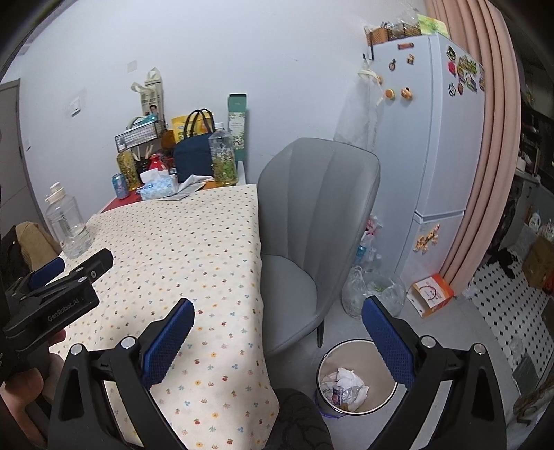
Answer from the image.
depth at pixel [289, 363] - 89.5 cm.
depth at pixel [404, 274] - 102.6 cm.
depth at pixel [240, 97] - 85.8 cm.
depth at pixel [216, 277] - 37.4 cm.
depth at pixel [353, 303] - 103.5 cm.
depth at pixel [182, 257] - 42.3 cm.
